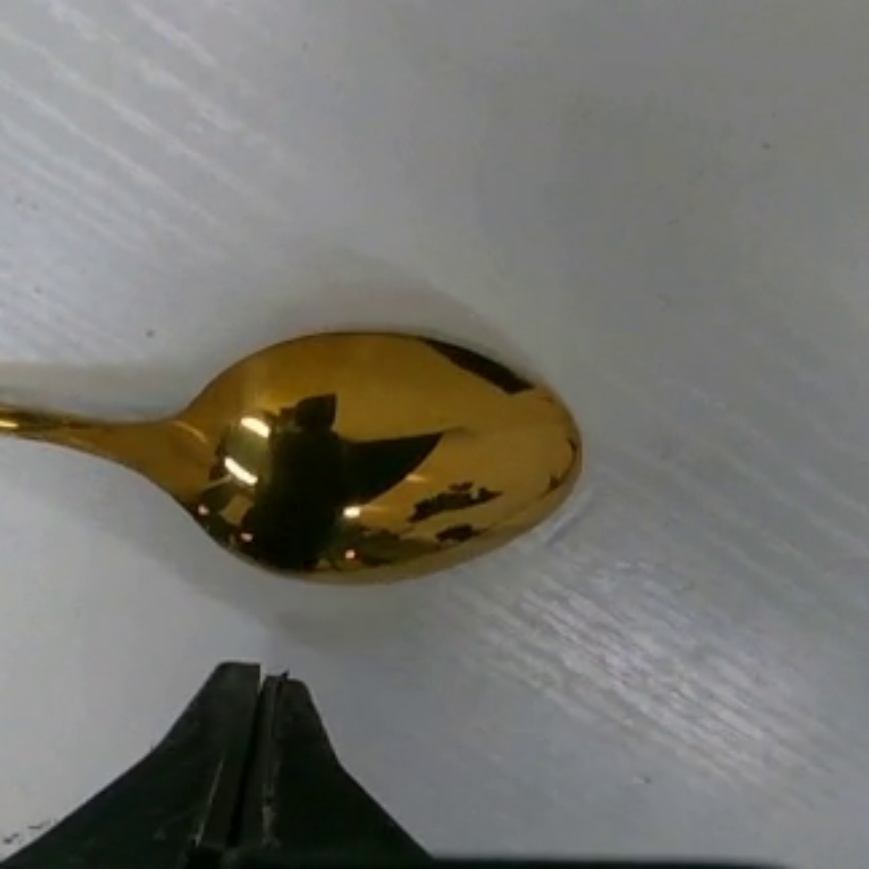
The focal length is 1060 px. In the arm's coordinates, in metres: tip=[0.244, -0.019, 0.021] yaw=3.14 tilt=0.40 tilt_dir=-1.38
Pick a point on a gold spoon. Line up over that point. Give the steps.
Gold spoon: pixel (344, 454)
Going straight down, the gripper lands at: (269, 639)
Offset right in the picture ~ 0.011 m
Offset up in the picture ~ 0.035 m
Picture right, in the arm's axes = (cos(yaw), sin(yaw)) = (cos(3.14), sin(3.14)) = (-1.000, 0.002)
Picture up, in the arm's axes = (-sin(yaw), cos(yaw)) = (-0.002, -1.000)
Move = offset right * picture right + offset up * picture up = 0.011 * (-1.000, 0.002) + 0.035 * (-0.002, -1.000) = (-0.011, -0.035) m
Target = tip + move = (0.244, -0.019) + (-0.011, -0.035) = (0.233, -0.054) m
Length of the move = sqrt((-0.011)**2 + (-0.035)**2) = 0.037 m
Already lined up (within 0.02 m)? 0.037 >= 0.02, so no
